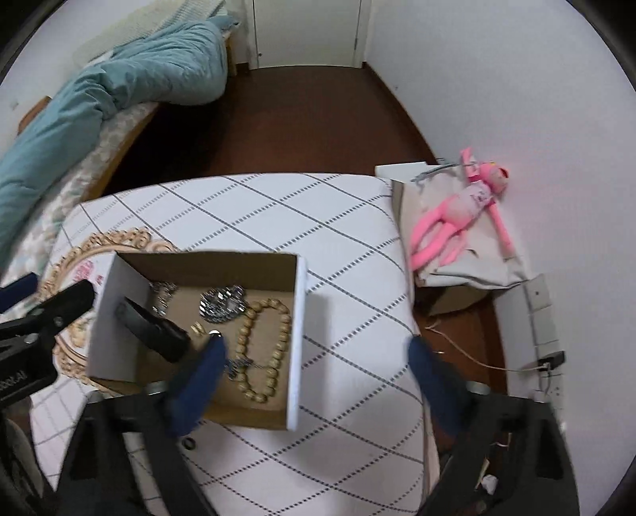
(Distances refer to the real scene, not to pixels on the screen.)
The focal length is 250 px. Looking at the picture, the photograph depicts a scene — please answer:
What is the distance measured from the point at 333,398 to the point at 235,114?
142.1 cm

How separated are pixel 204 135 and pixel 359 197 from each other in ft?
3.702

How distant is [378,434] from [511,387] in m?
0.636

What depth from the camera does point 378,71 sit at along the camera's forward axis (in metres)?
1.303

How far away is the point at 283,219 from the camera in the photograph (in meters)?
0.271

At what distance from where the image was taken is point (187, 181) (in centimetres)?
29.6

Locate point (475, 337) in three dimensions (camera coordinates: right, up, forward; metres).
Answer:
(0.509, -0.216, 0.641)

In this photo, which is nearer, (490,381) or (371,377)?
(371,377)

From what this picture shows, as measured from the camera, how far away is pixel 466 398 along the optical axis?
0.064 metres

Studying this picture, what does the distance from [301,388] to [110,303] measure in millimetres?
190

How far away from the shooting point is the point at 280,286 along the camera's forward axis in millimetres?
221

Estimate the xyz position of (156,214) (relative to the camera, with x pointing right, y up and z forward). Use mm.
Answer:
(-213, 74, 272)

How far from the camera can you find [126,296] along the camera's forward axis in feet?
0.606

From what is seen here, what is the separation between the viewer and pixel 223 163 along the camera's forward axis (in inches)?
36.46

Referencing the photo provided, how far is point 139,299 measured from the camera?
206 mm

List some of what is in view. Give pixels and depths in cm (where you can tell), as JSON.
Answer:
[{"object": "bead bracelet", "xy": [262, 349]}, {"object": "open cardboard box", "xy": [296, 337], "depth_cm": 14.8}]

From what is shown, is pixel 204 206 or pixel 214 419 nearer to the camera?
pixel 214 419

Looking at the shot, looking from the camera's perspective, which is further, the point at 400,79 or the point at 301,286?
the point at 400,79
